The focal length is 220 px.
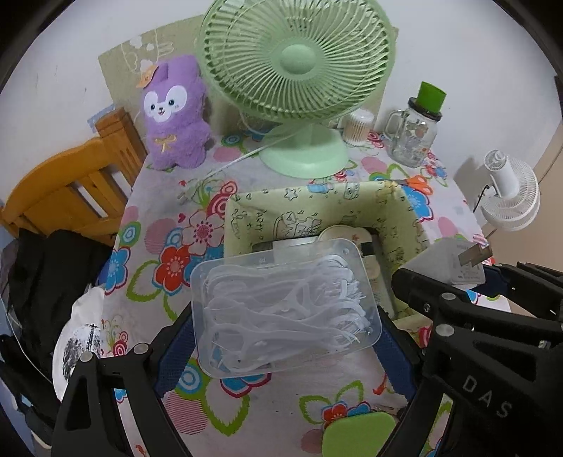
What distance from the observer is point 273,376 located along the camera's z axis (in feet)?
0.692

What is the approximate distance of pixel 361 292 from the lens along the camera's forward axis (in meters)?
0.103

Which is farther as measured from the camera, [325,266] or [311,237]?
[311,237]

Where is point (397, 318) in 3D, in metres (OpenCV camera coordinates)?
(0.135, 0.086, 0.220)

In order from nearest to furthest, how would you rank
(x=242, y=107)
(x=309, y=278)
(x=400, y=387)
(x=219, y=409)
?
1. (x=400, y=387)
2. (x=309, y=278)
3. (x=219, y=409)
4. (x=242, y=107)

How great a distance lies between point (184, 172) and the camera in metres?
0.369

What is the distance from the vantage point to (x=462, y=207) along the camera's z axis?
338mm

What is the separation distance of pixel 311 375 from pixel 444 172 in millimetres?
508

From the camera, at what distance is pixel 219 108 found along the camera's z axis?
1.215 feet

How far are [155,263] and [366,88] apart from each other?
0.364m

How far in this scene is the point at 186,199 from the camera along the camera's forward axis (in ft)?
1.095

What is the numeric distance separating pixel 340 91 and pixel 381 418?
1.237 ft

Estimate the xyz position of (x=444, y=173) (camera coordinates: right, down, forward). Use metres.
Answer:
(0.381, -0.171, 0.388)

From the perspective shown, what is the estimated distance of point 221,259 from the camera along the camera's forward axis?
10.7 centimetres

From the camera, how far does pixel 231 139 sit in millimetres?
418

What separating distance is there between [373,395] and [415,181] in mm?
388

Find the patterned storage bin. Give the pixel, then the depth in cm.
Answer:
[243, 217], 22.7 cm

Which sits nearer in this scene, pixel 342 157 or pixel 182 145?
pixel 182 145
